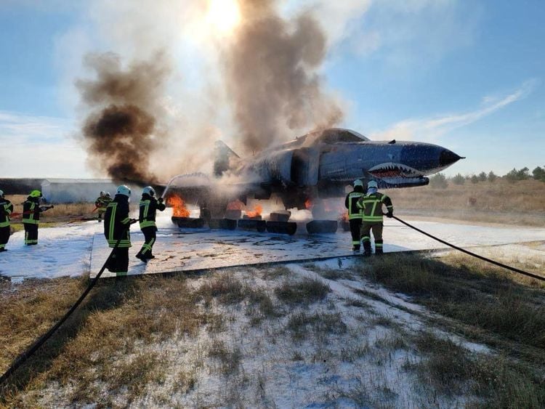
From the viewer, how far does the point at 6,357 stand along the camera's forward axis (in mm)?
3898

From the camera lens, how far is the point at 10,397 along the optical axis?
3092mm

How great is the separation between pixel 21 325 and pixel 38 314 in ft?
1.19

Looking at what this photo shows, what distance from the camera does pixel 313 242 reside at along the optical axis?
37.5 feet

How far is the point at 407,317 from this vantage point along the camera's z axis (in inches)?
193

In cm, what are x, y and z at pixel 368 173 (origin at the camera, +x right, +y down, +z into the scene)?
(300, -96, 1051)

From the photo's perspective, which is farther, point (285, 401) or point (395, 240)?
point (395, 240)

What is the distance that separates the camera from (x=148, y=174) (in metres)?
24.0

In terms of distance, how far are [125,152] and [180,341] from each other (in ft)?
70.3

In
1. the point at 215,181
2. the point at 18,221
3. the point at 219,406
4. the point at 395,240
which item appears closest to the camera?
the point at 219,406

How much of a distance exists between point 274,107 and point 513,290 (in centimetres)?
1554

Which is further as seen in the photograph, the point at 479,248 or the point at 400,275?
the point at 479,248

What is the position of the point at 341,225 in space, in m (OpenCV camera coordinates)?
(3.06, 0.93, 14.73)

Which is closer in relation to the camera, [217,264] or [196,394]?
[196,394]

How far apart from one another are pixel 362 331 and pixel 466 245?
26.1 feet

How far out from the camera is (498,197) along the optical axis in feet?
120

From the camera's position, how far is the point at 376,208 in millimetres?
9094

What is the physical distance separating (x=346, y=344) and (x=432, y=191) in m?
50.7

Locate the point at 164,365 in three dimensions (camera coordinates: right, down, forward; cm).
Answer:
(-117, 175, 362)

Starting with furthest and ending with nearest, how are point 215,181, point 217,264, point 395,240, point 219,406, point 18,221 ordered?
point 18,221
point 215,181
point 395,240
point 217,264
point 219,406

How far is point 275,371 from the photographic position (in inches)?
137

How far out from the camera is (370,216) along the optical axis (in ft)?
30.0

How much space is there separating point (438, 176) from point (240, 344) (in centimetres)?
6819
